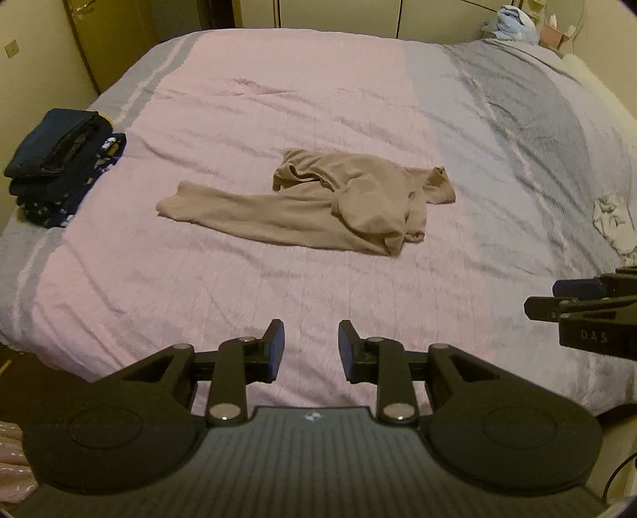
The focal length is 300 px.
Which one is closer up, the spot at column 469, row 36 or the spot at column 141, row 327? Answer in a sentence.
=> The spot at column 141, row 327 is the nearer one.
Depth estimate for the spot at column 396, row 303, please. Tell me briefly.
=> 44 cm, roughly.
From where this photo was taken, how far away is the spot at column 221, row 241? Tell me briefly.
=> Roughly 50 cm from the viewpoint.
